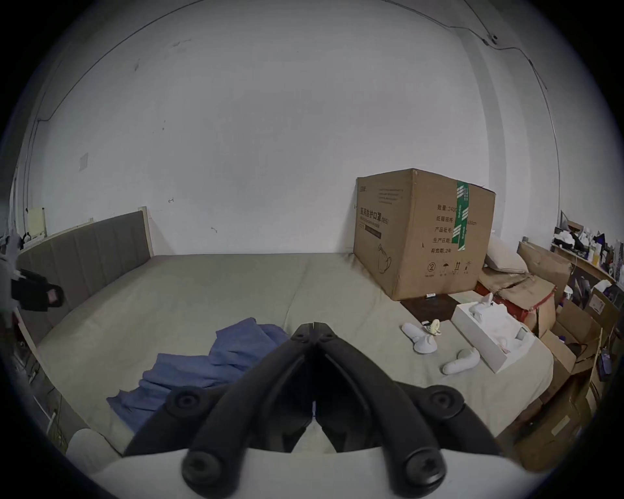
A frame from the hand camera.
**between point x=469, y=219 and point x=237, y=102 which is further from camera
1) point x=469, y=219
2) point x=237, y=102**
2

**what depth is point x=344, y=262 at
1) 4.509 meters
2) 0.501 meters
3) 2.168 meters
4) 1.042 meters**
4

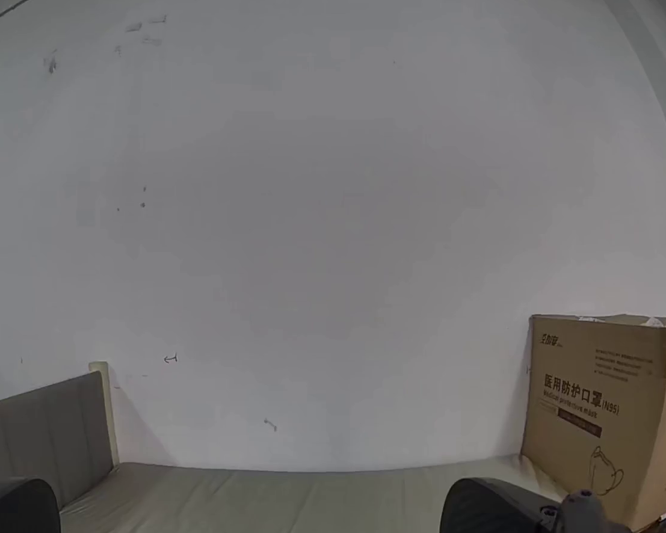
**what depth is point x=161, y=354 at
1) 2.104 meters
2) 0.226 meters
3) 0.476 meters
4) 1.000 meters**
4

